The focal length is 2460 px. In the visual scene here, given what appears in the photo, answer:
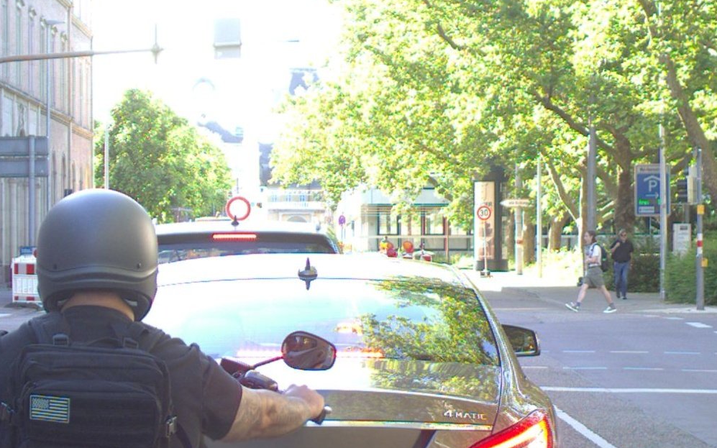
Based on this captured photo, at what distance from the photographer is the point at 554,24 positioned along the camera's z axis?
7158 centimetres

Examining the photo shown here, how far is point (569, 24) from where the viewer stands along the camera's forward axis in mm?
69542

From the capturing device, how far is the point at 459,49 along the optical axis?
253ft

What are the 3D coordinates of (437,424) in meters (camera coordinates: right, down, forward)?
(0.26, 0.65, 8.00)

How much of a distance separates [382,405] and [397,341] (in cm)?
90

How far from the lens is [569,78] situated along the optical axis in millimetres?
69927

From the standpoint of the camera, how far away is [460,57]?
76.7 m

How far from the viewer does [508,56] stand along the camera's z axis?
7124cm

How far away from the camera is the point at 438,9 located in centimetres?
7708

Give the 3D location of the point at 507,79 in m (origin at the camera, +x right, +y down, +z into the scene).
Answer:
(4.40, -4.24, 73.04)

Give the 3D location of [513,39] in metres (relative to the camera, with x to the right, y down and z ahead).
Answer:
(4.57, -5.38, 72.66)

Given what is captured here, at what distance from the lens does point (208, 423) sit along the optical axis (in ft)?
16.5

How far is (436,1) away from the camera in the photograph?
246 feet
